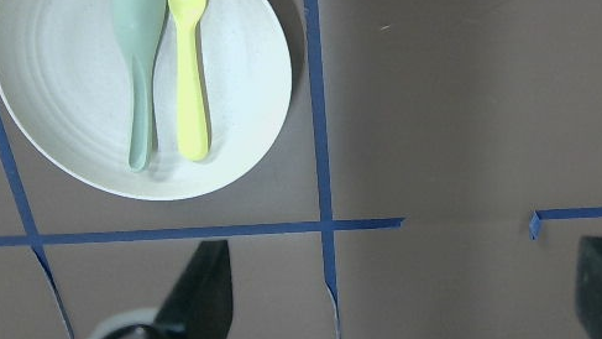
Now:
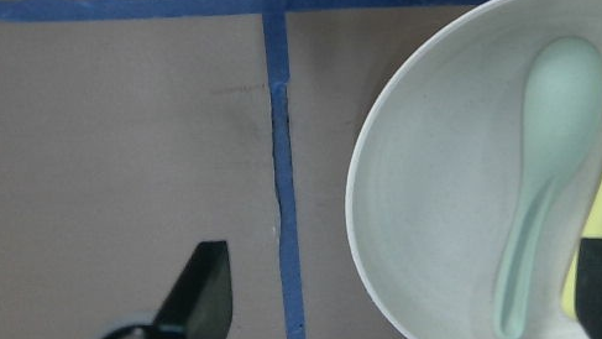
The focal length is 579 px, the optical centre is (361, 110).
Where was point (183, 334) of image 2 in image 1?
on the gripper
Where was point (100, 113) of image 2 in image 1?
out of view
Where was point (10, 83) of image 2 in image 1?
out of view
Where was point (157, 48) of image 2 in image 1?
out of view
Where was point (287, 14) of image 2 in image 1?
out of view
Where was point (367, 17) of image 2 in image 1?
out of view
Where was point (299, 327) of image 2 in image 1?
[9, 168]
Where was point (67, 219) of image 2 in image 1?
out of view
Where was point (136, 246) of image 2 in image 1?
out of view
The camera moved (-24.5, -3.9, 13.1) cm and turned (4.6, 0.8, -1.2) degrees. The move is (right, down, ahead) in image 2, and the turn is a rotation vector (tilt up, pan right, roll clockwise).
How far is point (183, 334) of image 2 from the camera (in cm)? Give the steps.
In image 1: it moves with the camera, so can't triangulate
Estimated depth ≈ 10.8 cm
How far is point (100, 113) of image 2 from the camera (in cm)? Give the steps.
In image 1: out of view, so can't triangulate
Estimated depth ≈ 26.2 cm
